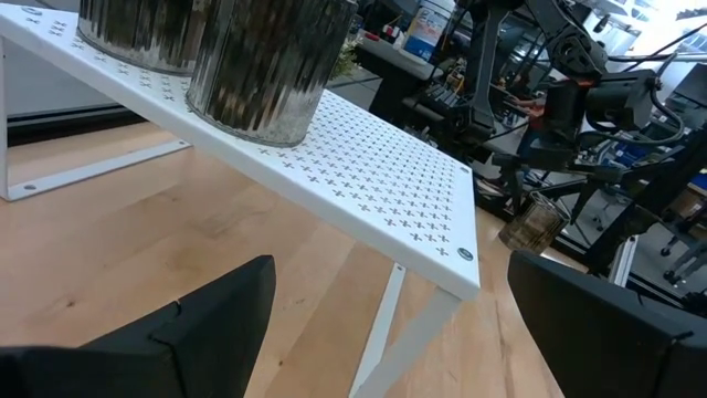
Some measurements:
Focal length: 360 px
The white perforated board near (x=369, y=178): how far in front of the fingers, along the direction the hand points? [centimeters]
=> 12.8
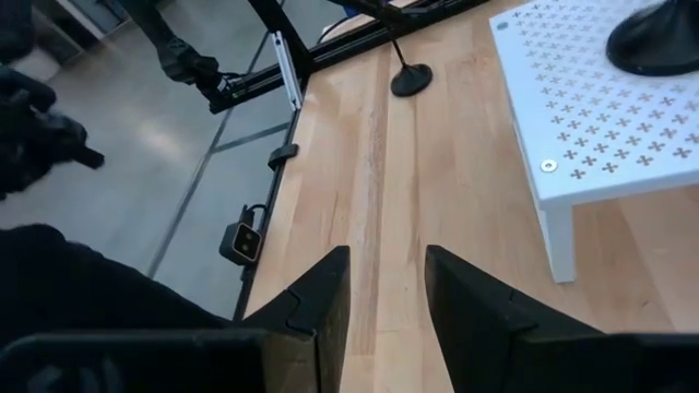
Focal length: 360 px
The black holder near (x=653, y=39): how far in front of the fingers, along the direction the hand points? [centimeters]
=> 14.9
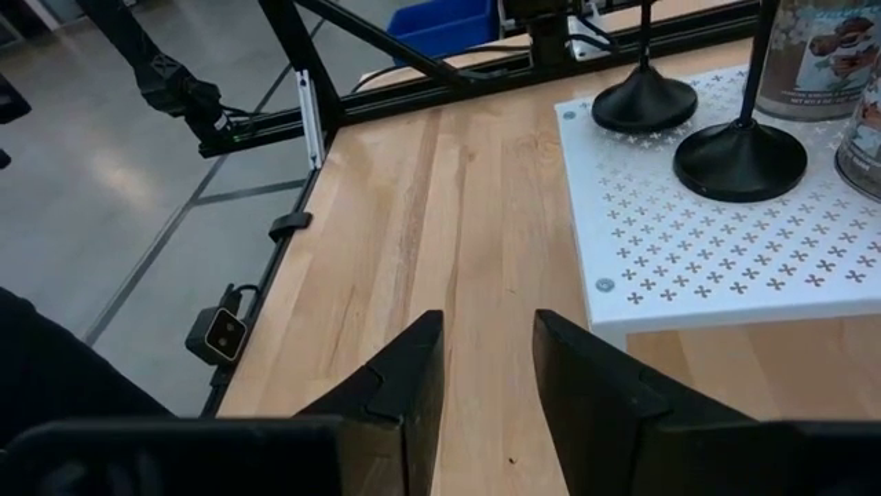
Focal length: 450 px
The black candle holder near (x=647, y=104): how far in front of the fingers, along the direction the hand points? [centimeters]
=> 23.7
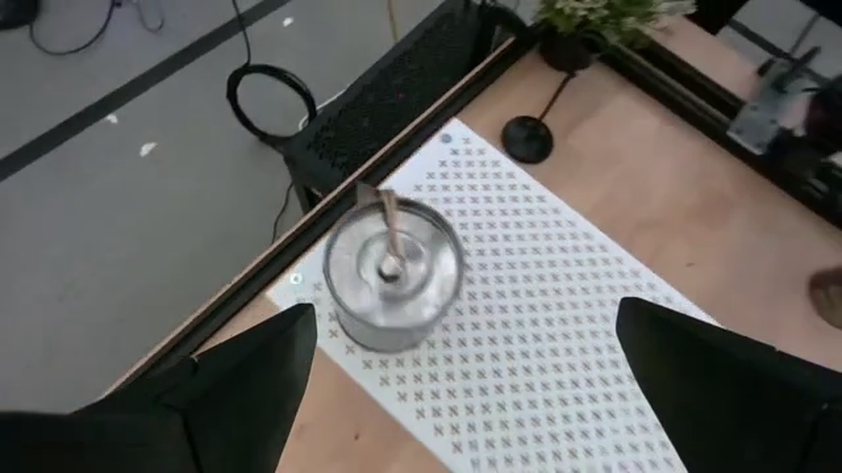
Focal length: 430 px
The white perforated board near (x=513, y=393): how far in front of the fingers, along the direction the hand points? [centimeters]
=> 14.2
